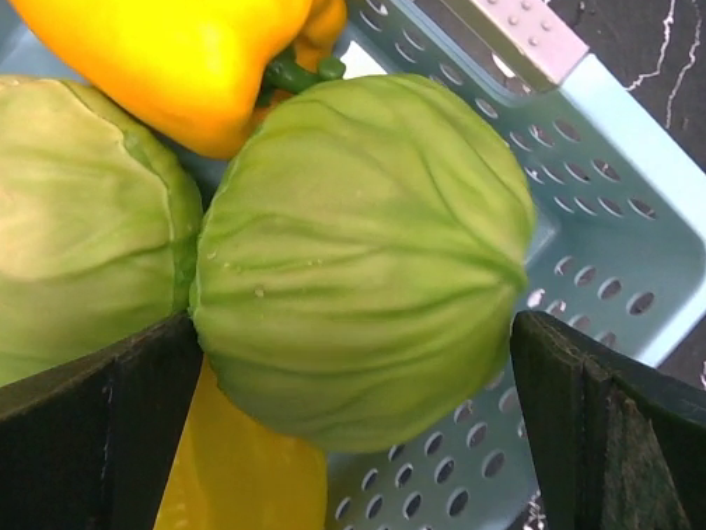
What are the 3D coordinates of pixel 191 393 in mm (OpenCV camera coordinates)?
(-41, 32, 142)

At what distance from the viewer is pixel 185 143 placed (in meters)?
0.148

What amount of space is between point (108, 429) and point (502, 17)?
4.37 inches

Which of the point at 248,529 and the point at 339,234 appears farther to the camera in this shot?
the point at 248,529

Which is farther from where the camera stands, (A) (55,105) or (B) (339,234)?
(A) (55,105)

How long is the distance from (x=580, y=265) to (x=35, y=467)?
0.158m

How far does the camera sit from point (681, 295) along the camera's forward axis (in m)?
0.131

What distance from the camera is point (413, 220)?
11.4 cm

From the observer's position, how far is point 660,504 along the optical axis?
73 mm

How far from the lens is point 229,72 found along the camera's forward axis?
0.437 feet

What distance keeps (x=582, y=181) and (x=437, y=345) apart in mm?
71

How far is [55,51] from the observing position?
0.470 feet

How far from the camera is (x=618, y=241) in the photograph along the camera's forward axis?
161mm

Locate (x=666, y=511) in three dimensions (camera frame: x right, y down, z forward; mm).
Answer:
(42, 33, 71)

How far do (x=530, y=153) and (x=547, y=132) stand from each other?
21 mm

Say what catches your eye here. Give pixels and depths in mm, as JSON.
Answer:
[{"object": "green ball", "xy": [360, 282], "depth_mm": 113}]

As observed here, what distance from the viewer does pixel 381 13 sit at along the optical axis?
0.157 m

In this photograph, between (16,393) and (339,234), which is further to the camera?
(339,234)
